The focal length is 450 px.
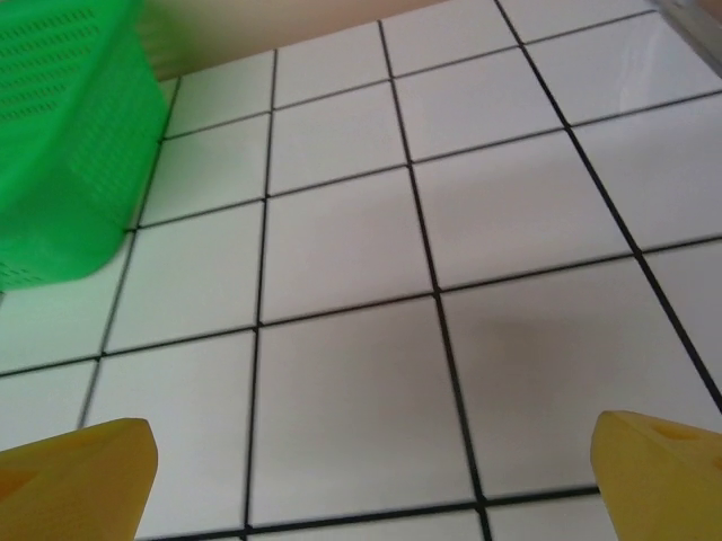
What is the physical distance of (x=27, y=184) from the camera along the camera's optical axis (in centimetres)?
21.8

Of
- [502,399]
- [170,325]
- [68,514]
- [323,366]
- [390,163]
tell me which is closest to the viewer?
[68,514]

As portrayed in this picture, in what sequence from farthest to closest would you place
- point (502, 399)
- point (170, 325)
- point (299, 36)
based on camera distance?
point (299, 36)
point (170, 325)
point (502, 399)

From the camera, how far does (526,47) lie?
332 mm

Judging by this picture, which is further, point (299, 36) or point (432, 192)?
point (299, 36)

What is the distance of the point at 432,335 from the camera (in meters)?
0.22

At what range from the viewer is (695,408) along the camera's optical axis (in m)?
0.18

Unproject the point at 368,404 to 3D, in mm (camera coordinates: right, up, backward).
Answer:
(4, -60, -208)

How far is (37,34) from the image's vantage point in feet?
1.21

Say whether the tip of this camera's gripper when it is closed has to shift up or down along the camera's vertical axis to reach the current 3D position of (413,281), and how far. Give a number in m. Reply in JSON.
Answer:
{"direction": "up", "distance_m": 0.031}

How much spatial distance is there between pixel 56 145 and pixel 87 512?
219 mm

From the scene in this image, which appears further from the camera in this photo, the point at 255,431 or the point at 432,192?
the point at 432,192

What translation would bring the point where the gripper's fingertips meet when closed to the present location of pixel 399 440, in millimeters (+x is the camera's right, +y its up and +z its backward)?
(15, -38, -103)

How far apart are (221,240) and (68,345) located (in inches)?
4.44

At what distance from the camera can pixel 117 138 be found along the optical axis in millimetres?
308

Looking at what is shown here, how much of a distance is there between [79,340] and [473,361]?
0.23 m

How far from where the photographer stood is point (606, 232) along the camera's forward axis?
0.23 metres

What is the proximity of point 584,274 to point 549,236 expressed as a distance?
2.9 centimetres

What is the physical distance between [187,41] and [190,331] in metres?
0.31

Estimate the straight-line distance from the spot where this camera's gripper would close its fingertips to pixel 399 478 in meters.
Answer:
0.11

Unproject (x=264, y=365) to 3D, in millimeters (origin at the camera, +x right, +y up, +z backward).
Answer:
(-50, -47, -232)

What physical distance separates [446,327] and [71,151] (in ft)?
0.77

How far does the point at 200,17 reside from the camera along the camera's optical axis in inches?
15.84

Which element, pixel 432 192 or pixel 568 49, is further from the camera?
pixel 568 49

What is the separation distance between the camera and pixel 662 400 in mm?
180

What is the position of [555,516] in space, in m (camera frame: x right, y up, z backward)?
(0.074, -0.091, -0.167)

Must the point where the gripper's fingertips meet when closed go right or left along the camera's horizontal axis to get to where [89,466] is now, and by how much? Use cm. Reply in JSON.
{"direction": "left", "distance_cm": 4.7}
